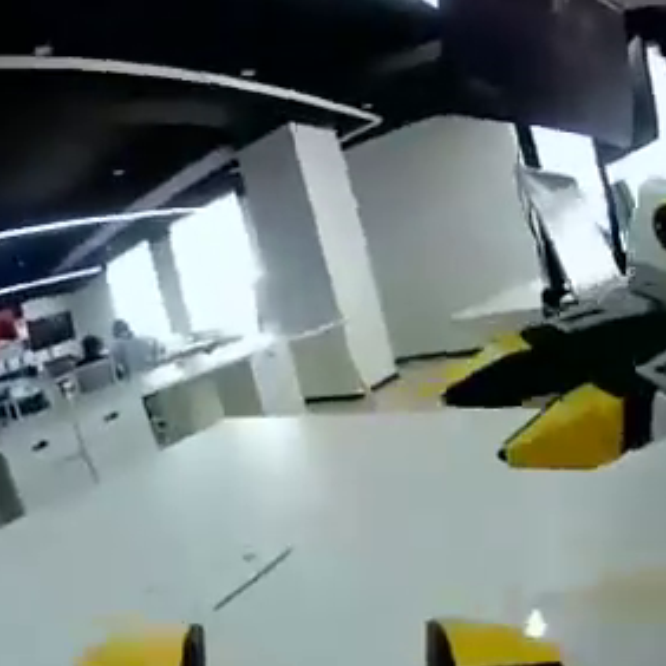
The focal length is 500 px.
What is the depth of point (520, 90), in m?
0.678
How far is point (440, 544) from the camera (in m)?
0.452
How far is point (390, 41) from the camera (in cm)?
324.1
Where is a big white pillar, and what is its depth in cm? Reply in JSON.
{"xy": [303, 206], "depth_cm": 422.4}
